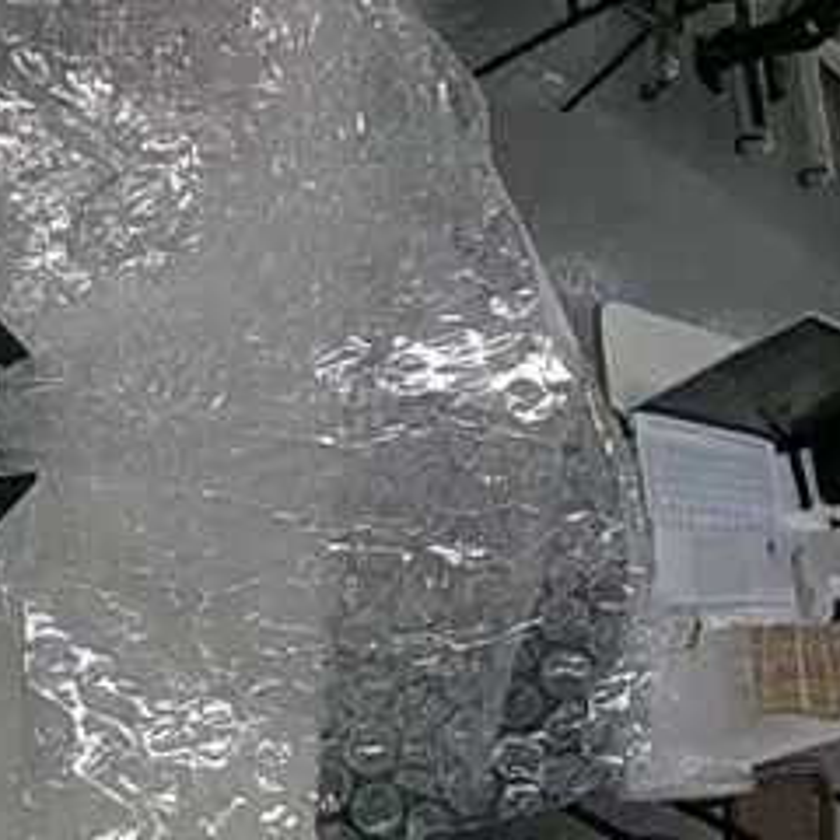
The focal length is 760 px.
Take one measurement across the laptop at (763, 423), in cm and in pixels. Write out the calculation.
Actual span ≈ 36.3 cm
Edges: (661, 597), (825, 320)
Span in the image = √((825 − 661)² + (597 − 320)²) = 322 px
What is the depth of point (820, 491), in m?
1.233
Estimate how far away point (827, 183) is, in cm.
328.9
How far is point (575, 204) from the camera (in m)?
2.303
